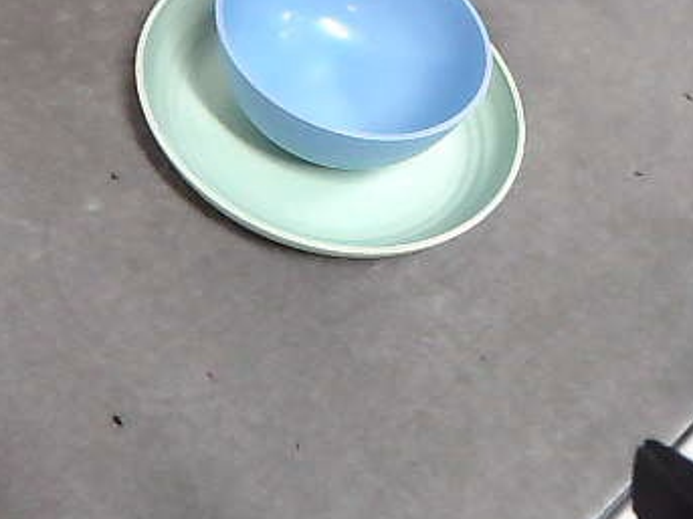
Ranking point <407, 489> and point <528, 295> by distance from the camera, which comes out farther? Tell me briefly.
Point <528, 295> is the more distant one.

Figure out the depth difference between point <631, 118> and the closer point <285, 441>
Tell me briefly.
Around 16.3 cm, I think.

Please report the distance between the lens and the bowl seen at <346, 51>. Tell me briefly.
About 49.4 cm from the camera.

